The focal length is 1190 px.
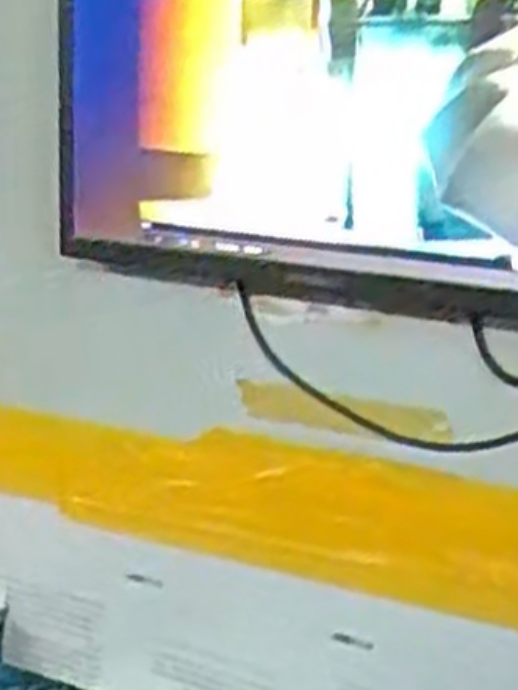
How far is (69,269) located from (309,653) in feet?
1.29

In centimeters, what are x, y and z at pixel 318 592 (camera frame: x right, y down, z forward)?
(4.9, 20.6, 98.0)

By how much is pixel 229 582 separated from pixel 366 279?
307 mm

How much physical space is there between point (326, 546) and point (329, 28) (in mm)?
405

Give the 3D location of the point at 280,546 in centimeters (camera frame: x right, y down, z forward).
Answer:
(1.8, 17.2, 100.5)

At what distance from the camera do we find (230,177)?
3.101 ft

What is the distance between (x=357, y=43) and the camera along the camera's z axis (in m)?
0.86

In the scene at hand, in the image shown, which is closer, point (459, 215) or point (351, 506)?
point (459, 215)

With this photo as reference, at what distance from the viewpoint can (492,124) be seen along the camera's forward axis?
2.621 feet

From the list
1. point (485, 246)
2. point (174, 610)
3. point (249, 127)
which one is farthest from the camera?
point (174, 610)

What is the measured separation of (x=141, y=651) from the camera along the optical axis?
1.07 m

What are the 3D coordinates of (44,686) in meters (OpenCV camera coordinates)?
(-0.204, 0.323, 1.114)

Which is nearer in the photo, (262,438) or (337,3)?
(337,3)

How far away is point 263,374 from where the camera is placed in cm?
99.9

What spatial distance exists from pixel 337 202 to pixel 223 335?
7.08 inches

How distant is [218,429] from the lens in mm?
1019

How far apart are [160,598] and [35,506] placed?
16.1cm

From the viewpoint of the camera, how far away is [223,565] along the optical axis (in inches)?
40.78

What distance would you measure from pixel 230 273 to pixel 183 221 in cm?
5.5

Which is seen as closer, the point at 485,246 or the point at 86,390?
the point at 485,246

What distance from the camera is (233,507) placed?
1.02m

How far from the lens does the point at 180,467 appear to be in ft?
3.44

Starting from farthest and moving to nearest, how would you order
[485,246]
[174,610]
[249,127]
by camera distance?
[174,610]
[249,127]
[485,246]
